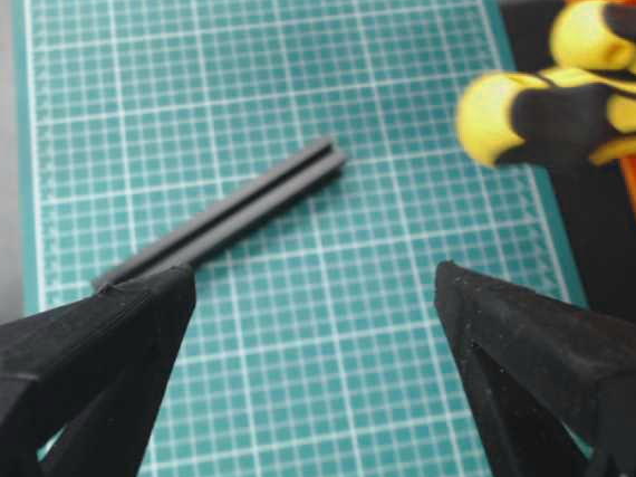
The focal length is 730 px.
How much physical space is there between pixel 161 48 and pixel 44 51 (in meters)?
0.067

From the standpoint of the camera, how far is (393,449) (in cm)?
35.5

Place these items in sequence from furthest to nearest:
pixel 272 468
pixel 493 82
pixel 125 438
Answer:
pixel 272 468
pixel 493 82
pixel 125 438

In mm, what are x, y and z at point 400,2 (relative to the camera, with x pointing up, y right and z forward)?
(142, 49, 443)

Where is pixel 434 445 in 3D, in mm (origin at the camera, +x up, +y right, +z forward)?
(-102, 58, 357)

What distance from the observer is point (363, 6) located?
44.0 cm

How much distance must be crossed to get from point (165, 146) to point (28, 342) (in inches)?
12.39

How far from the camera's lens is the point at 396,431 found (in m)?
0.358

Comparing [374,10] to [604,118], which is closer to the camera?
[604,118]

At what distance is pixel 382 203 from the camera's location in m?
0.398

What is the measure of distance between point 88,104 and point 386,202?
17.6cm

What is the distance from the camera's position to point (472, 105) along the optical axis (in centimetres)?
20.8

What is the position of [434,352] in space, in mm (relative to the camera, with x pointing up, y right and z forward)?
(-58, 60, 372)

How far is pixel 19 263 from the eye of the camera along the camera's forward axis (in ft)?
1.232

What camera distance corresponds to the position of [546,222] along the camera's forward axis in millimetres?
400

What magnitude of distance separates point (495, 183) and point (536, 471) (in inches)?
12.05

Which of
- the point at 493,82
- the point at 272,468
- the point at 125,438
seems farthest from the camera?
the point at 272,468

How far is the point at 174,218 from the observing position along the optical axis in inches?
15.28

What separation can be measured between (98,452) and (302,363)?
0.253m

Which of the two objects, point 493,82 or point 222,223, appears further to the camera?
point 222,223

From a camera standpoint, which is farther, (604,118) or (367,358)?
(367,358)

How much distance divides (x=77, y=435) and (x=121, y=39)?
0.345 m

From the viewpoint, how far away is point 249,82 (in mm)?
418
